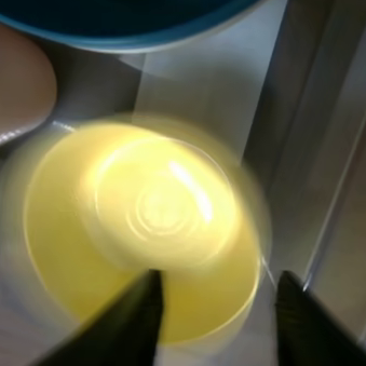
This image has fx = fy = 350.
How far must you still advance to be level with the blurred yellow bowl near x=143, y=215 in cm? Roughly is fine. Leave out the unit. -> 10
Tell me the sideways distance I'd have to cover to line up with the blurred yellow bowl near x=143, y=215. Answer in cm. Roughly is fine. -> left: 4
